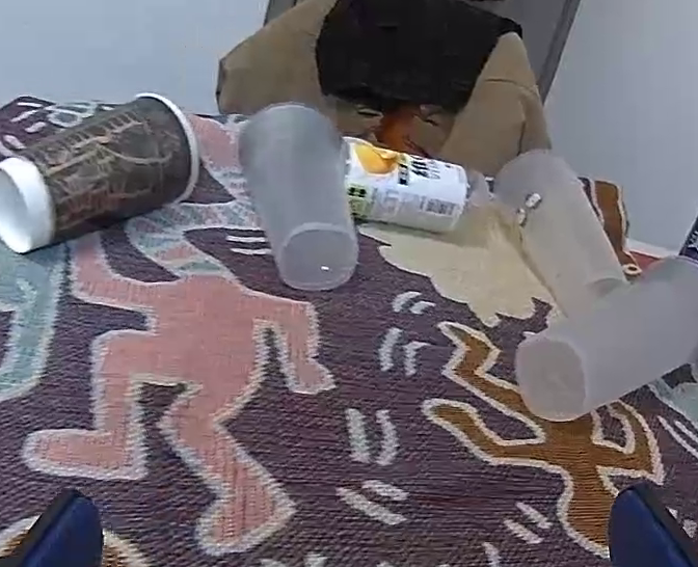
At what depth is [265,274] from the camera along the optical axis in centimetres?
43.6

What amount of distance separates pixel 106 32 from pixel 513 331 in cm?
157.6

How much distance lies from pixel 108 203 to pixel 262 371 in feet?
0.523

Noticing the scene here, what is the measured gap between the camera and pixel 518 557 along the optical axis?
0.281 m

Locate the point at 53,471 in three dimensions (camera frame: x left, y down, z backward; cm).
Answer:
(13.1, 8.2, -25.3)

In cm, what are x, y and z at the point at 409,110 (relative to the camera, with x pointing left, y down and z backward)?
(-10.3, -29.5, -106.0)

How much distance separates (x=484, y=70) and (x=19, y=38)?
1.319 m

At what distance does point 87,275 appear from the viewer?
1.259 feet

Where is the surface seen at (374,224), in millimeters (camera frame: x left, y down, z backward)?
(-22, -51, -552)

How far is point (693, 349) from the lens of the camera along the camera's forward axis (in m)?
0.431

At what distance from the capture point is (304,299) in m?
0.423

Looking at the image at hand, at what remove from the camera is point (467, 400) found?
14.82 inches

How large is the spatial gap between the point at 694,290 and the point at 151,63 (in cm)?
161.9

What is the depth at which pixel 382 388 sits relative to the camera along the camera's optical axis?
0.365 meters

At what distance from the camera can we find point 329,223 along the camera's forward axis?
0.417 m

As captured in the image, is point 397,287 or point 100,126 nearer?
point 100,126

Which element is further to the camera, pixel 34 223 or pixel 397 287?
pixel 397 287

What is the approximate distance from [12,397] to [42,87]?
1660 millimetres

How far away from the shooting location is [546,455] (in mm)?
345

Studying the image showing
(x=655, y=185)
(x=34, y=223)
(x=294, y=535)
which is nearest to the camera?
(x=294, y=535)

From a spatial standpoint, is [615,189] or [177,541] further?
[615,189]

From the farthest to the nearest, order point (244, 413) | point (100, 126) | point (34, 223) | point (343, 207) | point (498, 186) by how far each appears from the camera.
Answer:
point (498, 186), point (343, 207), point (100, 126), point (34, 223), point (244, 413)

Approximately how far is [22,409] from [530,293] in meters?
0.395
